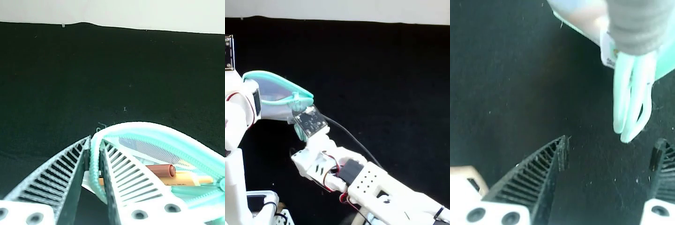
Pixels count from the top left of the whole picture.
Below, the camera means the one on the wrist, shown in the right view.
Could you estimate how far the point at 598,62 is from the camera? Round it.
about 23 cm
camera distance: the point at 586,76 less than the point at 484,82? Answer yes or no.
yes
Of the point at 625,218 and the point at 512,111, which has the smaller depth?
the point at 625,218
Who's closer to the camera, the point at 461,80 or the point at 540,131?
the point at 540,131
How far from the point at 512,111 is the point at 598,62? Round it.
about 11 cm
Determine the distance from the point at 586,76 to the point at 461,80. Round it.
about 16 cm
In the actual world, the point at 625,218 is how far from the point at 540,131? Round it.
about 11 cm
